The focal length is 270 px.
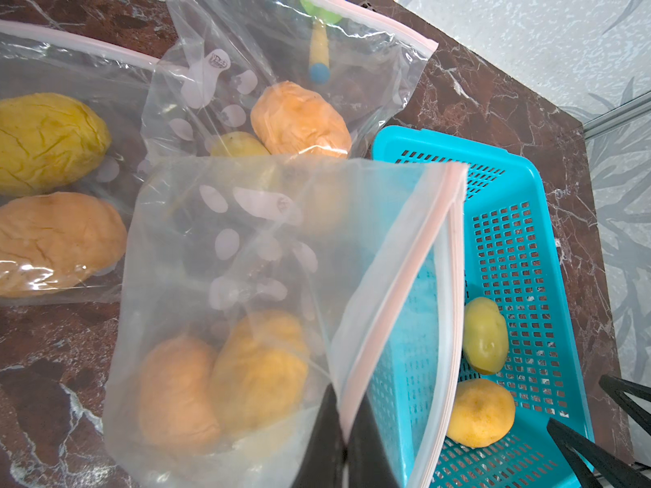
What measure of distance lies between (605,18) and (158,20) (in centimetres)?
72.5

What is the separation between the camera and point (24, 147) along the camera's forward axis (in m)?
0.21

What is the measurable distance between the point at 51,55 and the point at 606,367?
36.14 inches

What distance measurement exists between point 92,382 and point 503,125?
687mm

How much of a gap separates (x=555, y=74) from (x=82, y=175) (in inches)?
32.85

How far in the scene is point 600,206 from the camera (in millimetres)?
639

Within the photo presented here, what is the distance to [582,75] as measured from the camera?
56.0 centimetres

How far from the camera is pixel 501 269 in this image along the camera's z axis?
37.3 cm

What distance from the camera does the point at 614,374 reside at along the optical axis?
1.657 ft

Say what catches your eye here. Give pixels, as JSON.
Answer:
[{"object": "clear plastic zipper bag", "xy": [252, 253]}]

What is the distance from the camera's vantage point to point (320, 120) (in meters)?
0.23

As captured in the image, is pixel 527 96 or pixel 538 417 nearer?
pixel 538 417

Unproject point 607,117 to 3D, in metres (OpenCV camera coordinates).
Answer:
(0.714, -0.300, 0.634)

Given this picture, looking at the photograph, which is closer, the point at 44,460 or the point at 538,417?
the point at 44,460

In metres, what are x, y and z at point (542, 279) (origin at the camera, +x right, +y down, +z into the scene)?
(0.278, 0.043, 0.328)

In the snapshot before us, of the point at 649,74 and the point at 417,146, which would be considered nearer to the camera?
the point at 417,146

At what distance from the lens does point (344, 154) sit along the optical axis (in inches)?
9.46

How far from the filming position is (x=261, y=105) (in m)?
0.23
